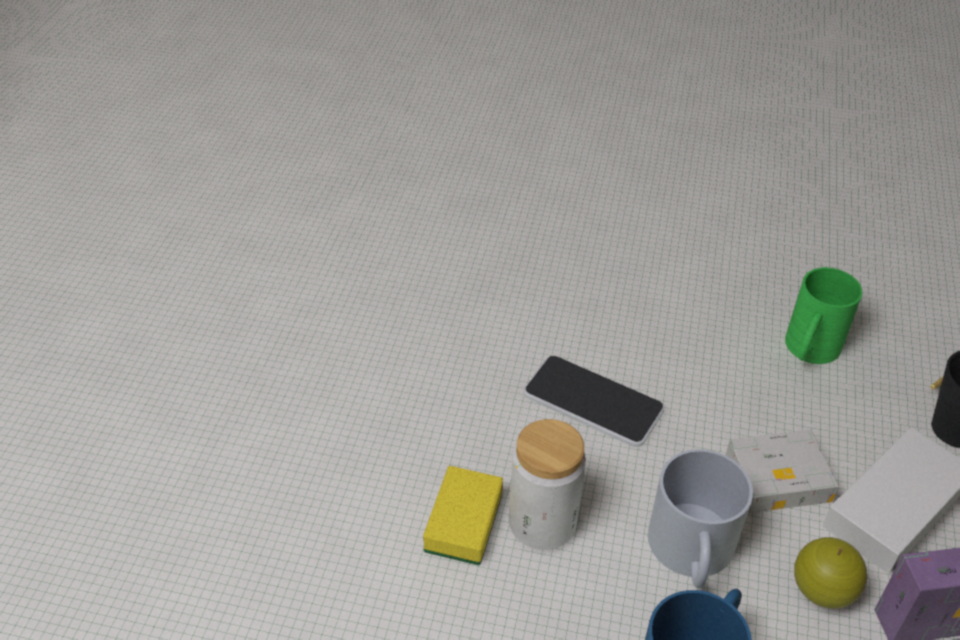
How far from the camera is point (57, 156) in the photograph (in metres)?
1.556

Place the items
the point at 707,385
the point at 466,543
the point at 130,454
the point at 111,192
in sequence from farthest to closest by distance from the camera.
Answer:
the point at 111,192 > the point at 707,385 > the point at 130,454 > the point at 466,543

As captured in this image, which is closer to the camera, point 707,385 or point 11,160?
point 707,385

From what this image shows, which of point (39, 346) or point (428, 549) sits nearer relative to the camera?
point (428, 549)

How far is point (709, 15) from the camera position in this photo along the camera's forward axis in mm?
1878

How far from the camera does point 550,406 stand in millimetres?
1237

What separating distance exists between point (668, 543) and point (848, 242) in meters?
0.588

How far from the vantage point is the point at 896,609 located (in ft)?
3.353

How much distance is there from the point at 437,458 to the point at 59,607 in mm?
401

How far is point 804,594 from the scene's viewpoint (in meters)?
1.055

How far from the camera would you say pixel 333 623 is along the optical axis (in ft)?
3.430

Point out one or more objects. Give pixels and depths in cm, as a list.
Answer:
- box (784,470): 115.1 cm

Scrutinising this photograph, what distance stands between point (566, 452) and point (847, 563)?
0.284m

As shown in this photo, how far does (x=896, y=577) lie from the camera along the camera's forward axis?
3.335 feet

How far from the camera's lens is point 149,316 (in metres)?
1.333

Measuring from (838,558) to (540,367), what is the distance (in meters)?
0.397

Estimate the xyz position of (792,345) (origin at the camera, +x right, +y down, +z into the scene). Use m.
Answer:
(0.371, 0.030, 1.306)

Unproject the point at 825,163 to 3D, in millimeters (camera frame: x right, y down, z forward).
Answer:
(498, -225, 1584)
